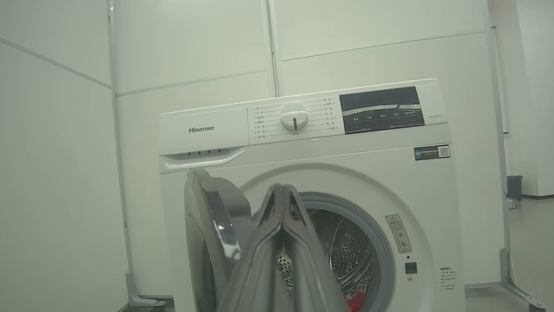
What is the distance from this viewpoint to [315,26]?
1055mm

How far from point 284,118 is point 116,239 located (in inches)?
40.53

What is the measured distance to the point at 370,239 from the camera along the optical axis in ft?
1.43

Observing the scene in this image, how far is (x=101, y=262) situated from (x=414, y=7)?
173.7 cm

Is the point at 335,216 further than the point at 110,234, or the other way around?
the point at 110,234

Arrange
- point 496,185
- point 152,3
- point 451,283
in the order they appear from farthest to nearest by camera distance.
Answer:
1. point 152,3
2. point 496,185
3. point 451,283

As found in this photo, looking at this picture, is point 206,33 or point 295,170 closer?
point 295,170

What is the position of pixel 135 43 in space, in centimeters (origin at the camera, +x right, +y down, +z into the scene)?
(-72.6, -58.0, 117.9)

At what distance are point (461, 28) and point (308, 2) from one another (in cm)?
68.2

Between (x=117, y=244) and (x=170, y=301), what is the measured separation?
0.36 m

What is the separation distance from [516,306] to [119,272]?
1.68m

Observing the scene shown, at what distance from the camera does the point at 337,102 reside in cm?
44.1

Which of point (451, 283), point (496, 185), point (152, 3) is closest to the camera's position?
point (451, 283)

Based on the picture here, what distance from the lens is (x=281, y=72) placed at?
3.493ft

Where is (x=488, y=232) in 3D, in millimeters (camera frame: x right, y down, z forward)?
(904, 326, 928)

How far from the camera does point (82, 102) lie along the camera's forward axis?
0.95 metres

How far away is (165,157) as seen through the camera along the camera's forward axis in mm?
472

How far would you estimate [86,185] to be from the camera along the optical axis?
914 millimetres

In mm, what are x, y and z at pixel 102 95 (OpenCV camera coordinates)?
(-800, -280, 1049)

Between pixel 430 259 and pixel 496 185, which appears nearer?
pixel 430 259

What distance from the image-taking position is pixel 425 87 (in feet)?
1.41

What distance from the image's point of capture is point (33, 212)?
713mm

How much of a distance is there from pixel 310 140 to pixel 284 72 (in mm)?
719
